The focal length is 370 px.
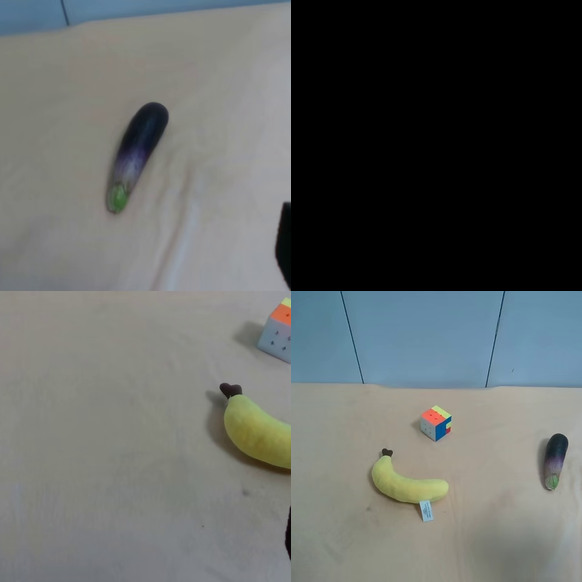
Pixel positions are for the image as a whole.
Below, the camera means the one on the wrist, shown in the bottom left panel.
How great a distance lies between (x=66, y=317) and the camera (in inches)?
21.84

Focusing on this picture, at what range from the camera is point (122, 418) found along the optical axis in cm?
45.7

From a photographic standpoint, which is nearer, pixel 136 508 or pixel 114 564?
pixel 114 564

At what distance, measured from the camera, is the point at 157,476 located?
16.37 inches

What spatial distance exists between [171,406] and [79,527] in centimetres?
19.3

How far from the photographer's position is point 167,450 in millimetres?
437

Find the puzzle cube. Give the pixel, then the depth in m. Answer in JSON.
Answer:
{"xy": [289, 328], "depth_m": 0.500}

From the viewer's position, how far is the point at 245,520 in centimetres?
39.6

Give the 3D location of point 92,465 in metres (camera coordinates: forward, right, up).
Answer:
(0.417, -0.060, -0.033)

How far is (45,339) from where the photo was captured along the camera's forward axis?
52.4cm

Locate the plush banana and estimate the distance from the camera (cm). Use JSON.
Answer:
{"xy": [269, 437], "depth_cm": 39.7}

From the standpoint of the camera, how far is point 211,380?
0.505m

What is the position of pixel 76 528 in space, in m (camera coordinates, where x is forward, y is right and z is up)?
(0.374, -0.070, -0.093)

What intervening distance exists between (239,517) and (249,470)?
6.1 centimetres

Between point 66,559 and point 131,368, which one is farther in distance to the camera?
point 131,368

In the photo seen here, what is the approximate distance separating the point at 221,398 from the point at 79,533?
0.252m

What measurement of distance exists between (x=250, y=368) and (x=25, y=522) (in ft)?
1.170

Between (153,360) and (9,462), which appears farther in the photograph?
(153,360)

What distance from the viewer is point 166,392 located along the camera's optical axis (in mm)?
487
